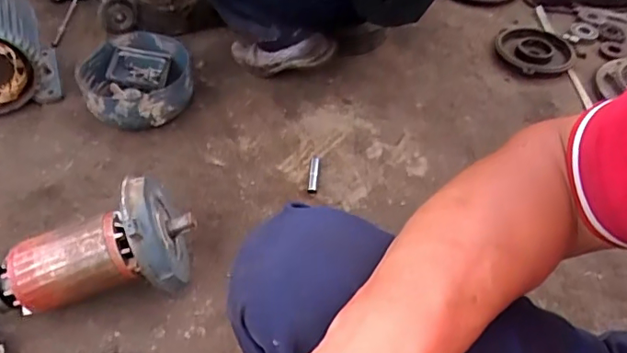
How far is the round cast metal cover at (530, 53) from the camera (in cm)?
120.3
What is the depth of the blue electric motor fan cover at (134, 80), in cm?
108.5
